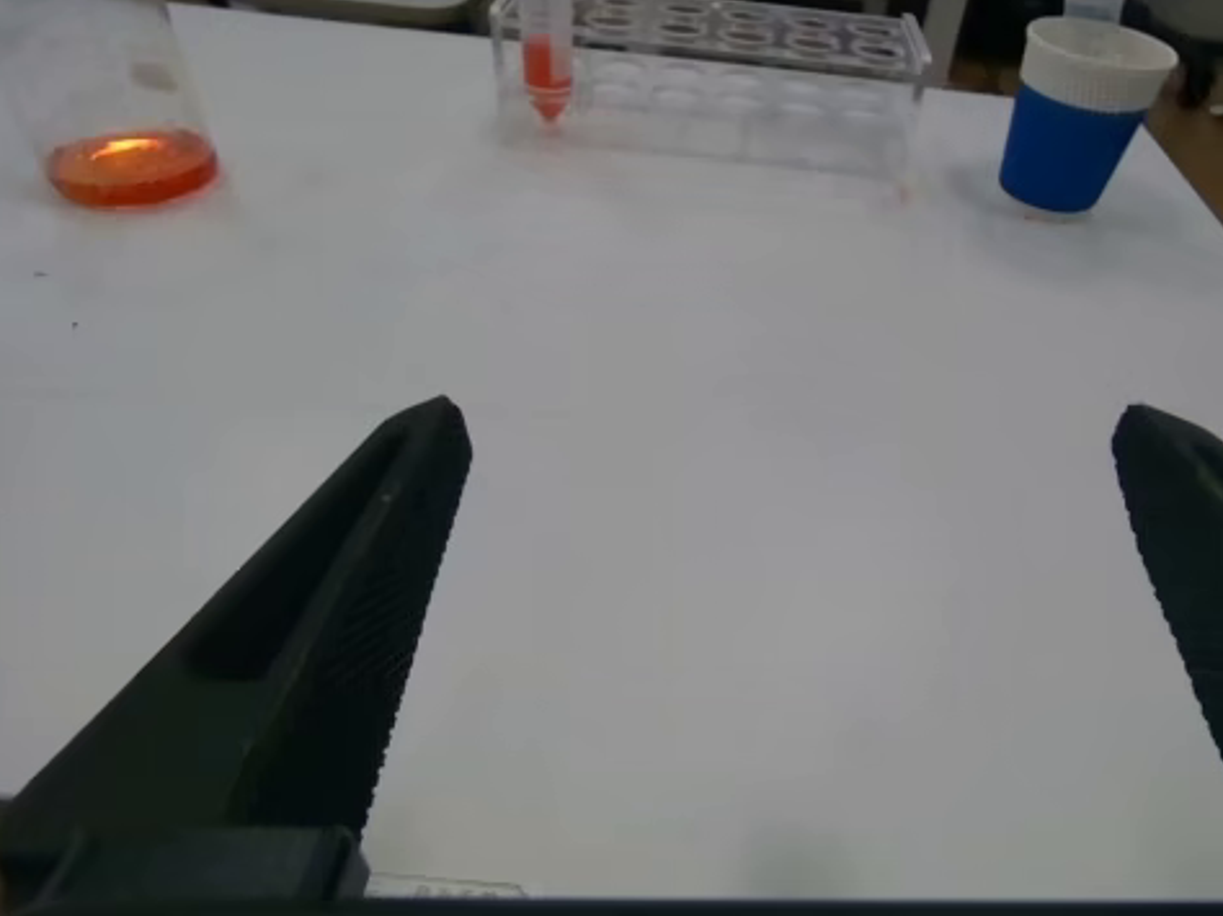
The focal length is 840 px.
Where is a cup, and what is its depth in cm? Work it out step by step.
Location: (1100, 68)
Edges: (1015, 105), (1137, 129)
Apparent size = sqrt((1137 - 1015)^2 + (129 - 105)^2) = 124 px
Real size: about 6.5 cm
Depth = focal length * real size / apparent size = 840 * 6.5 / 124 = 44.0 cm
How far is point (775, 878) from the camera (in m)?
0.214
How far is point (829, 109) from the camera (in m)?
0.498
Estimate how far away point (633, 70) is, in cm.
49.5
